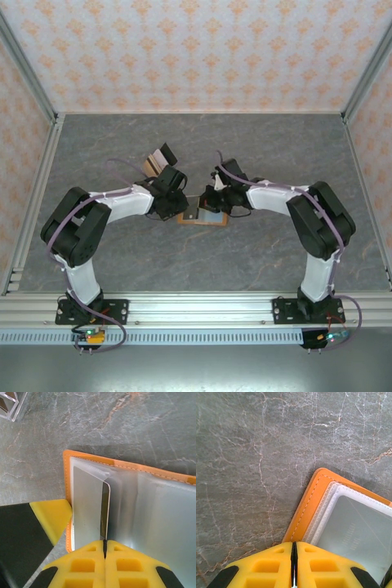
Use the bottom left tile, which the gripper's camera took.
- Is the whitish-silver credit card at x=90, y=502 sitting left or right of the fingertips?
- left
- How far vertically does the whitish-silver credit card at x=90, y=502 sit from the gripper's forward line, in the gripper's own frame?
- up: 1.4 cm
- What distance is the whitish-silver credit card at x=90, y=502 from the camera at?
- about 11.4 cm
